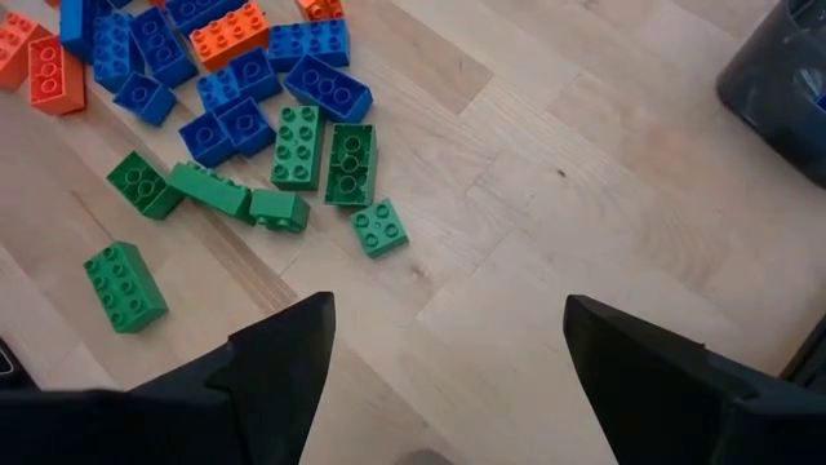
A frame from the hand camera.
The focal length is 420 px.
Measured end to end, the green block seen at (127,291) is approximately 0.067 m.
In camera coordinates, the blue block seen at (171,65) has a depth of 0.343 m.
